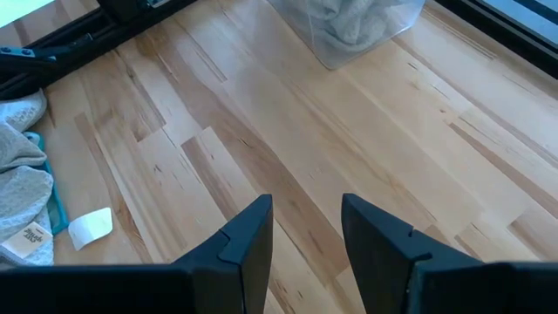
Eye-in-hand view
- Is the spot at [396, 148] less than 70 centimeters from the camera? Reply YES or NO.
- YES
